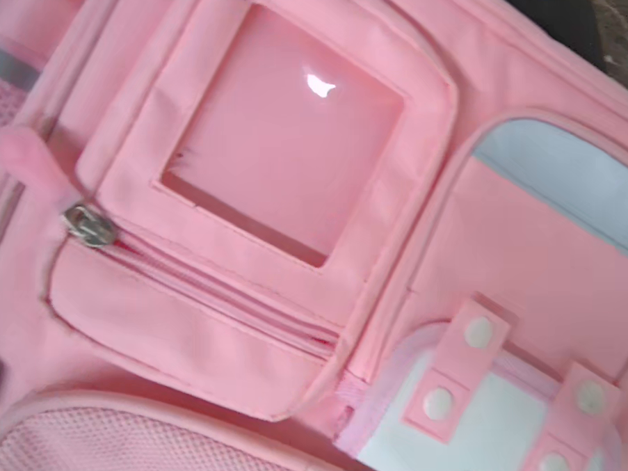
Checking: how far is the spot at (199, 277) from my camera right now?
Around 0.185 m.

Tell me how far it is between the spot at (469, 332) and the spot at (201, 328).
Around 0.106 m.

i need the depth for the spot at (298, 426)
Around 0.192 m.

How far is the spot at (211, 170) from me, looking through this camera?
Around 0.191 m.

